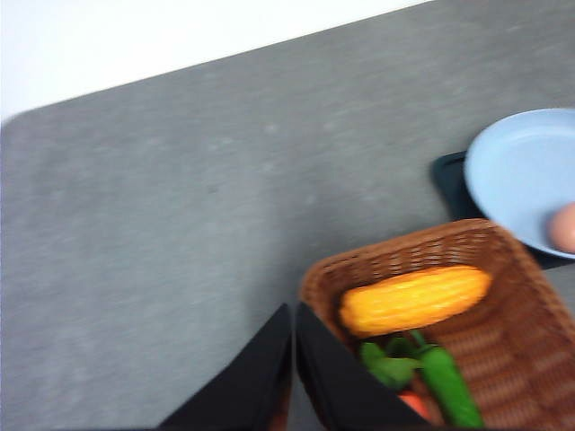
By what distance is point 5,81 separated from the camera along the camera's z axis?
64.3 centimetres

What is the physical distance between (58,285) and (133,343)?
0.13 m

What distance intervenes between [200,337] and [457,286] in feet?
0.84

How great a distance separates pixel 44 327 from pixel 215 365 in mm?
205

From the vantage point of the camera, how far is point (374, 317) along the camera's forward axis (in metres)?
0.35

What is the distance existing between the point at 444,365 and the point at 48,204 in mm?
532

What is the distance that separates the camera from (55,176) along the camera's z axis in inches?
23.29

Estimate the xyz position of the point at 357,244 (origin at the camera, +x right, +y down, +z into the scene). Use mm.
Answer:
(65, 33, 457)

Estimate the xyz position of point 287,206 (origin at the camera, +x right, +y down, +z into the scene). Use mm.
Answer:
(-14, -11, 503)

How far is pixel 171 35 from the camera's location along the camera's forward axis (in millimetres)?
657

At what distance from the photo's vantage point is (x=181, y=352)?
0.41m

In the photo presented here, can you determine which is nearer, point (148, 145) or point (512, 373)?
point (512, 373)

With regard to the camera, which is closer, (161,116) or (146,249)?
(146,249)

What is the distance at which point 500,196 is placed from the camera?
46.3 centimetres

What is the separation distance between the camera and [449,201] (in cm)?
46.9

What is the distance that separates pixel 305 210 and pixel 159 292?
0.627ft

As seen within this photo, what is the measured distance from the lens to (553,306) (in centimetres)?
32.8

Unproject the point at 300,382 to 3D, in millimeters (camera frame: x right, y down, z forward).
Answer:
(0, 44, 106)

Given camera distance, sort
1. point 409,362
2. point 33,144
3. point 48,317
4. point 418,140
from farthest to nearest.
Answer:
point 33,144
point 418,140
point 48,317
point 409,362

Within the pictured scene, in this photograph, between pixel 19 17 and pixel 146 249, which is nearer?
pixel 146 249

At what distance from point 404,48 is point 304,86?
0.577 feet

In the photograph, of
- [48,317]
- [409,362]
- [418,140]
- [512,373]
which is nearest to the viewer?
[409,362]

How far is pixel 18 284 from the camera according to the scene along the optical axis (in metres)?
0.49
